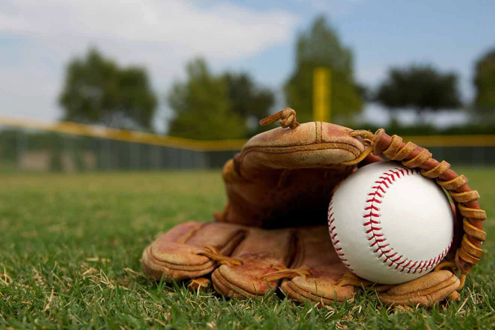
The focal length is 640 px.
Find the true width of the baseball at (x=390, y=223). about 7.2 centimetres
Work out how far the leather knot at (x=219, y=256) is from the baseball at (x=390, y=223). about 10.8 centimetres
